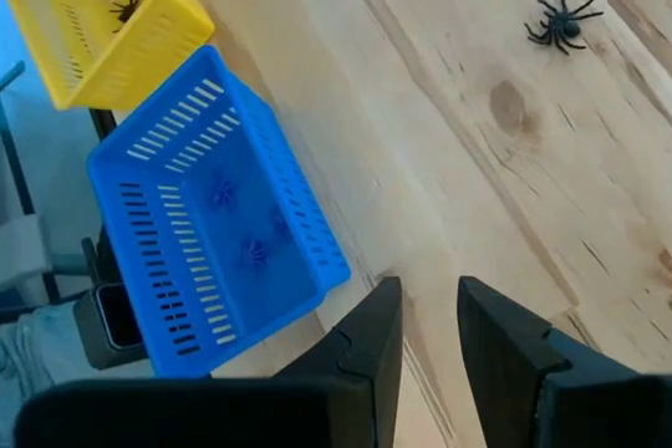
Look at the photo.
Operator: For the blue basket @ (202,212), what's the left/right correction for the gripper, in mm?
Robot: Estimate: 145 mm left.
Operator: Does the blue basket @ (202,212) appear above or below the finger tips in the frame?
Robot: The blue basket @ (202,212) appears above the finger tips in the frame.
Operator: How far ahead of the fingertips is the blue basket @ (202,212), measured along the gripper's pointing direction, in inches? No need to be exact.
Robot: 7 in more.
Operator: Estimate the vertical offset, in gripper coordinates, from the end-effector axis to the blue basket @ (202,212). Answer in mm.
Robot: Move the gripper 35 mm down.
